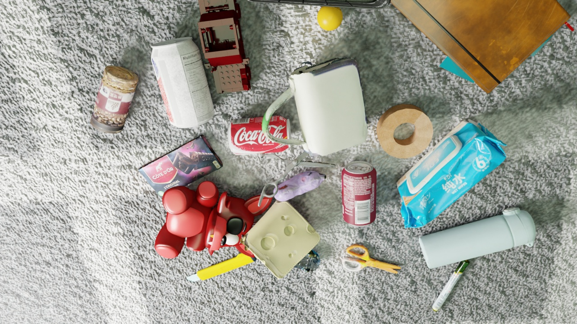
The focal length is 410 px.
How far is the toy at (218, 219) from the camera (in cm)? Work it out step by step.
Endpoints: (162, 202), (272, 199)
Actual size ≈ 21.0 cm
Size in the image = √((272 − 162)² + (202 − 199)²) = 110 px
Distance = focal length × actual size / size in the image = 410 × 21.0 / 110 = 78.3 cm
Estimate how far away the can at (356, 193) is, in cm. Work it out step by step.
Endpoints: (359, 160), (359, 225)
Actual size ≈ 12.1 cm
Size in the image = 225 − 160 = 65 px
Distance = focal length × actual size / size in the image = 410 × 12.1 / 65 = 76.3 cm
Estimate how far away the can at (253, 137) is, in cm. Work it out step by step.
Endpoints: (227, 137), (290, 133)
Actual size ≈ 11.0 cm
Size in the image = √((290 − 227)² + (137 − 133)²) = 63 px
Distance = focal length × actual size / size in the image = 410 × 11.0 / 63 = 71.6 cm
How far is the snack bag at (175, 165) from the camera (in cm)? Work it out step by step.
Endpoints: (149, 184), (213, 150)
Actual size ≈ 13.9 cm
Size in the image = √((213 − 149)² + (184 − 150)²) = 72 px
Distance = focal length × actual size / size in the image = 410 × 13.9 / 72 = 79.2 cm
